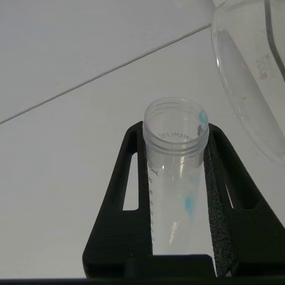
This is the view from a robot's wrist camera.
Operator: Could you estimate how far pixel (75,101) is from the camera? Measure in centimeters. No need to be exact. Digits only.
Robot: 44
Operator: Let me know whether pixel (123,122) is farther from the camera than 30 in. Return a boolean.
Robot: False
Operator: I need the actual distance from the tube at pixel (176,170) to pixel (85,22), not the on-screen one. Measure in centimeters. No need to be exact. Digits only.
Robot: 41
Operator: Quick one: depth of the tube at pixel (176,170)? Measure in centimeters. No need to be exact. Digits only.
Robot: 12
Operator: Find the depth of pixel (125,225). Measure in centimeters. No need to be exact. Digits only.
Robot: 7
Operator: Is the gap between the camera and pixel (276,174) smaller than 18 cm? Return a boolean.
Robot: False
